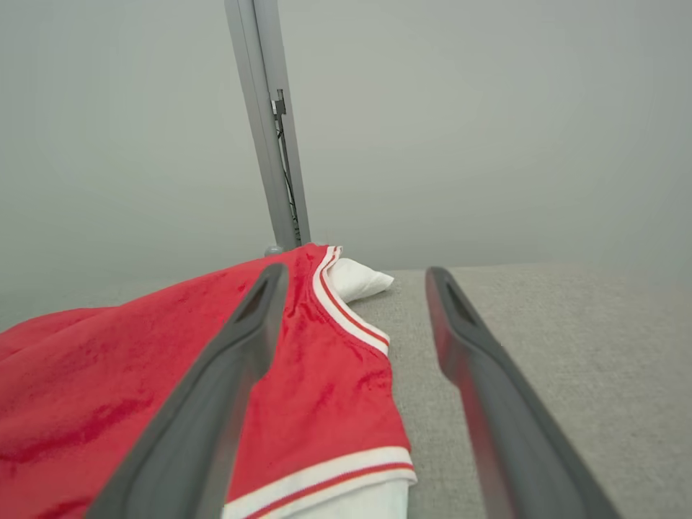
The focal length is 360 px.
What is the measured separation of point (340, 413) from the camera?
0.648 feet

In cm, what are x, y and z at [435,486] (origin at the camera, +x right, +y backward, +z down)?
(4.4, -17.0, 11.1)

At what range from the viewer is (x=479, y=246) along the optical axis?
0.602 metres

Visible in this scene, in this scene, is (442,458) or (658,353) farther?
(658,353)

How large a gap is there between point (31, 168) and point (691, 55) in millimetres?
996

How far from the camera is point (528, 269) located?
1.120ft

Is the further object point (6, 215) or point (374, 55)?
point (6, 215)

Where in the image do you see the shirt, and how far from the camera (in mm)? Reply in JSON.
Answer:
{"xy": [81, 390], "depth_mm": 207}

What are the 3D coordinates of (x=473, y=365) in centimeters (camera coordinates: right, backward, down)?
(2.7, -7.5, 2.3)

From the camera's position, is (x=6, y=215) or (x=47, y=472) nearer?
(x=47, y=472)

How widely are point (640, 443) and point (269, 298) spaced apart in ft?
0.712

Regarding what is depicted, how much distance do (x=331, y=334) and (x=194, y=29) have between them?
1.497ft

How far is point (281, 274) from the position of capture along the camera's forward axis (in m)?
0.099

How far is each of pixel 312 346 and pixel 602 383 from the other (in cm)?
18.7

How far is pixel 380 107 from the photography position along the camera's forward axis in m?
0.497

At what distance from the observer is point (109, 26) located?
0.466m

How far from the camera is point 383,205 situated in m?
0.579

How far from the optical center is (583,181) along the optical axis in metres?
0.527
